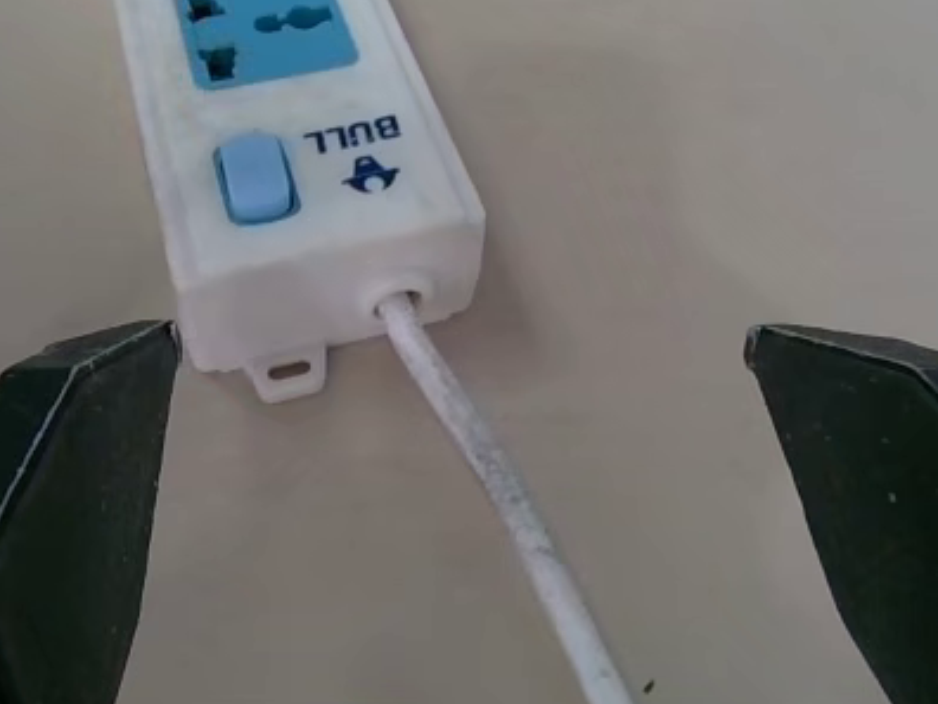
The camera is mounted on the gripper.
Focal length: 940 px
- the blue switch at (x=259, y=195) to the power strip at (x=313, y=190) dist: 9 mm
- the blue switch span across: 11 mm
